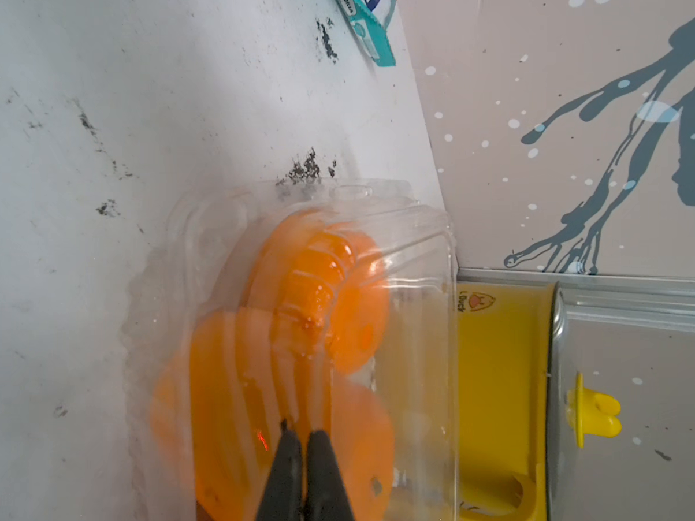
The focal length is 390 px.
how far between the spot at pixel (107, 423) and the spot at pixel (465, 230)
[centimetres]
49.0 centimeters
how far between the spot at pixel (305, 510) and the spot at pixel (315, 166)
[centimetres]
19.7 centimeters
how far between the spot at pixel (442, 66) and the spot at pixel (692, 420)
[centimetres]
39.4 centimeters
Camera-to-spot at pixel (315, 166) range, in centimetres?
24.5 centimeters
